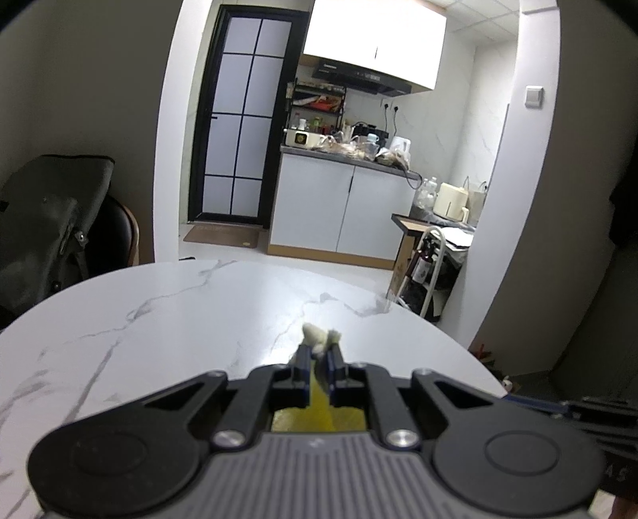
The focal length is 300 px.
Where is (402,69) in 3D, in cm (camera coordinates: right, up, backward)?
(61.1, 149.3, -161.6)

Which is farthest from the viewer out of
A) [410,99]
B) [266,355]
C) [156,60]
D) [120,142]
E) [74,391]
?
[410,99]

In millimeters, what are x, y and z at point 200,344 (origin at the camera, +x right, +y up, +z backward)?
(-108, -58, -258)

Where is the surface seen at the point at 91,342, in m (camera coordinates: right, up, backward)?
(-0.214, -0.058, -0.218)

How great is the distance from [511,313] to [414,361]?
1.006 metres

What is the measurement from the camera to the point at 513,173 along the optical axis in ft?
2.858

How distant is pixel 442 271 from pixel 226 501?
1.368 metres

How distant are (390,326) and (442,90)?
2.666 meters

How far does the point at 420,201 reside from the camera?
2.164m

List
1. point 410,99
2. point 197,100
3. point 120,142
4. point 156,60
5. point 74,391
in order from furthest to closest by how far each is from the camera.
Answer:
point 410,99 > point 197,100 > point 120,142 > point 156,60 > point 74,391

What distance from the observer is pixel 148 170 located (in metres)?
0.618

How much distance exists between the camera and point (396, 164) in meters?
1.893

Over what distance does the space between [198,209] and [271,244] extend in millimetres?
854

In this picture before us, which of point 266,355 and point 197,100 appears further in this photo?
point 197,100

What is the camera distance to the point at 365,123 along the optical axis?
212.9 cm

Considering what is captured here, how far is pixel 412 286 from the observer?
1.388 m

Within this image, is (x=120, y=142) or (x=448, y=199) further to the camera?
(x=448, y=199)

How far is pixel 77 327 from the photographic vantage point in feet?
0.748

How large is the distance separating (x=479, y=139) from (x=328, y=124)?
1.292 m

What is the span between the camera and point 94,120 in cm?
51.0

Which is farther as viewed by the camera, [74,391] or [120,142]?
[120,142]

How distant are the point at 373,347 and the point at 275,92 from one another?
234.5 cm

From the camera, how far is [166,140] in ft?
2.151
